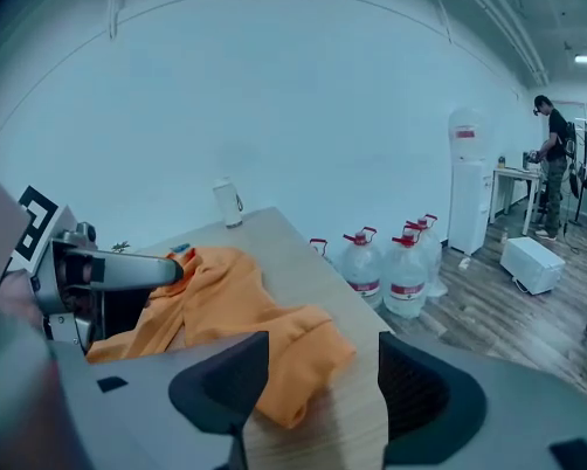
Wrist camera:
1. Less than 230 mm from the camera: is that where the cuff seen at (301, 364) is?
yes
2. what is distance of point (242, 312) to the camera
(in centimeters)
approx. 20.6 cm
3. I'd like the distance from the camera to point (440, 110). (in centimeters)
approx. 100.8 cm
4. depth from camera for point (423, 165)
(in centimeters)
approx. 111.4 cm
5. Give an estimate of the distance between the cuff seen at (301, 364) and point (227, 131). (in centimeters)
approx. 97.4 cm
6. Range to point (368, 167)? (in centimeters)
approx. 102.4 cm
